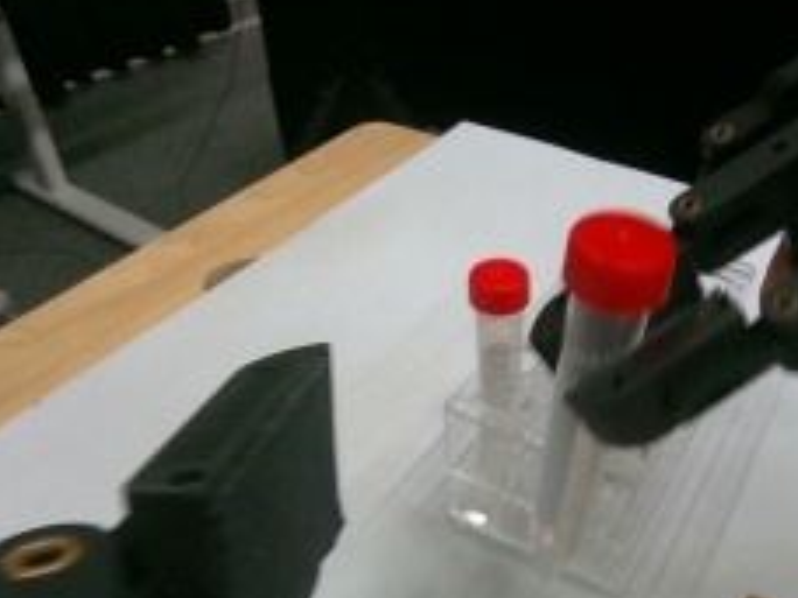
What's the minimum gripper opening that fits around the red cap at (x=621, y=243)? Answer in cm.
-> 2.1 centimetres
